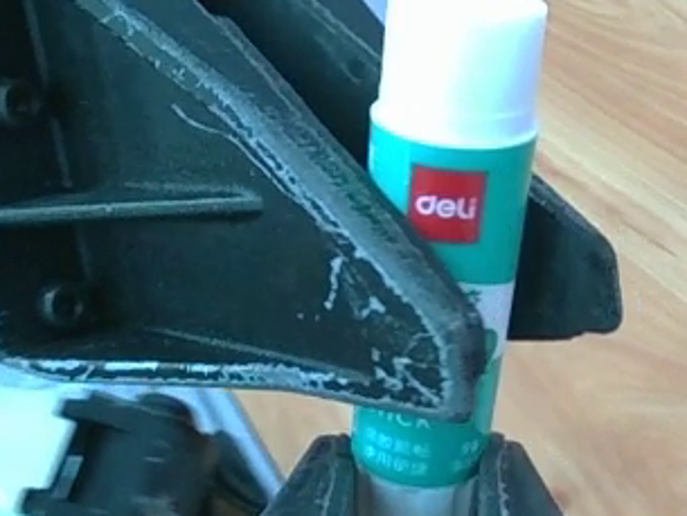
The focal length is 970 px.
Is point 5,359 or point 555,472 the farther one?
point 555,472

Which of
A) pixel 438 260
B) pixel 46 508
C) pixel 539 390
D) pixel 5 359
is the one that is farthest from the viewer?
pixel 539 390

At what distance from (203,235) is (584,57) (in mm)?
569

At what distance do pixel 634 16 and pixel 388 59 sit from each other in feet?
1.932

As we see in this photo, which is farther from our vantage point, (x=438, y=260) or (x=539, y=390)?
(x=539, y=390)

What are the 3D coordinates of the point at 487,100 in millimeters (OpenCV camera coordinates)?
(16, -17, 105)

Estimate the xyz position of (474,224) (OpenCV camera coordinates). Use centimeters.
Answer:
(1.5, -0.4, 10.9)

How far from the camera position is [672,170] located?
0.553 meters

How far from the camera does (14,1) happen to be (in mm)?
144

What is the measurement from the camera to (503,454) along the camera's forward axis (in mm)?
128

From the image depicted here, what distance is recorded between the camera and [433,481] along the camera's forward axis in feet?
0.412

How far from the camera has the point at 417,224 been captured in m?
0.110

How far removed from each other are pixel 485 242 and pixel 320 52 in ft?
0.132

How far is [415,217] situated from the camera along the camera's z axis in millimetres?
110

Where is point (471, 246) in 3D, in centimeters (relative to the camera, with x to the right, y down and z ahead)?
(1.5, -0.1, 11.0)

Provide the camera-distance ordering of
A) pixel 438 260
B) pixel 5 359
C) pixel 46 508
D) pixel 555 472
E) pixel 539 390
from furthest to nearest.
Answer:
pixel 539 390 → pixel 555 472 → pixel 46 508 → pixel 5 359 → pixel 438 260

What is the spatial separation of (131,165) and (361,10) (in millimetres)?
39

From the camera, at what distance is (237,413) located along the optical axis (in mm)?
629

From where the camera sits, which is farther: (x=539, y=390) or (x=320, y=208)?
(x=539, y=390)

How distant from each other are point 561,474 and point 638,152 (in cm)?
21.1

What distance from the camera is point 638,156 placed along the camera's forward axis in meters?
0.573

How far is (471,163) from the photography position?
107 millimetres
